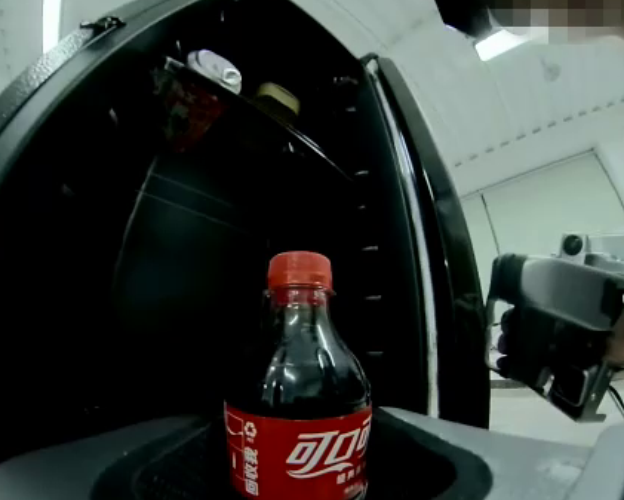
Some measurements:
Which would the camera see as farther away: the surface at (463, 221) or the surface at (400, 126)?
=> surface at (400, 126)
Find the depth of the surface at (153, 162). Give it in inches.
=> 14.7
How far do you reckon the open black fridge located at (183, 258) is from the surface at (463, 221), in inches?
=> 17.0
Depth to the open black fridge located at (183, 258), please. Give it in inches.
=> 14.2
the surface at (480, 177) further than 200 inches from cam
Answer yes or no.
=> No
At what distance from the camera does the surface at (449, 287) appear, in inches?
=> 9.1
